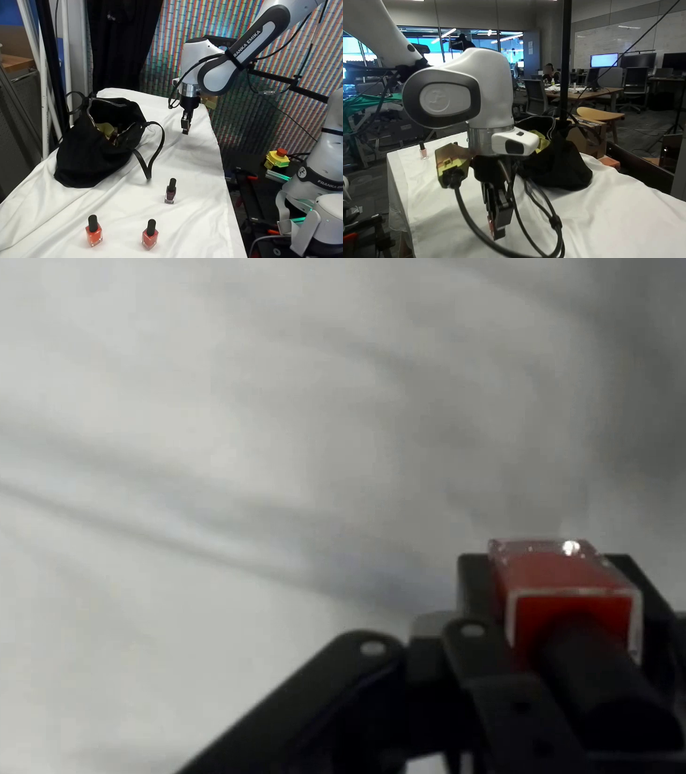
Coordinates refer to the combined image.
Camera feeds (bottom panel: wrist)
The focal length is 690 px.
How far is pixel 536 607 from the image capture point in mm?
133

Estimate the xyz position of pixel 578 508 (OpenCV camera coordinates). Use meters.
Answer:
(0.073, -0.002, 0.205)

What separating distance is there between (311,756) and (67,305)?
0.178m

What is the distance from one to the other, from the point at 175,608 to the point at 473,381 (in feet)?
0.419

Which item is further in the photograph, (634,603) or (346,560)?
(346,560)

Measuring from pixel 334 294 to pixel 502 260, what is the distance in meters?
0.050

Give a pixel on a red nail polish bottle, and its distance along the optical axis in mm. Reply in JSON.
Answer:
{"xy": [556, 571], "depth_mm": 146}

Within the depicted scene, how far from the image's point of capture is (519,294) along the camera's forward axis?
0.627ft

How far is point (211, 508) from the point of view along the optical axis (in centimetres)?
23.2

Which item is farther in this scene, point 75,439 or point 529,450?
point 75,439

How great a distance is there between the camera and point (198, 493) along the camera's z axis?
0.760ft

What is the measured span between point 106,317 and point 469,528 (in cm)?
13.0

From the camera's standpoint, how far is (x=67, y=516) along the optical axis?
0.245 metres

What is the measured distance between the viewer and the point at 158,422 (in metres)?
0.227

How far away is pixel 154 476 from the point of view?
0.766 ft

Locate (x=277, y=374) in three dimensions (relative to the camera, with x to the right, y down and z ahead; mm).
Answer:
(-20, -44, 214)

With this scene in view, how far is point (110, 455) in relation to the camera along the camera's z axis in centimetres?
23.5

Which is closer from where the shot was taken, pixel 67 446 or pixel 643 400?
pixel 643 400
